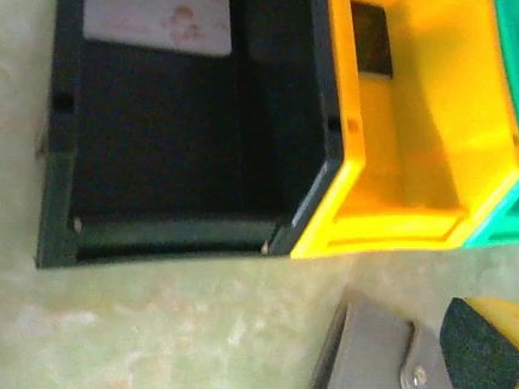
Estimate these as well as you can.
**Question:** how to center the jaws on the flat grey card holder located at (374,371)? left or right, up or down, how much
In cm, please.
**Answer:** Right by 8.5 centimetres, down by 15.8 centimetres.

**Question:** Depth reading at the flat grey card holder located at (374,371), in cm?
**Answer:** 25.2 centimetres.

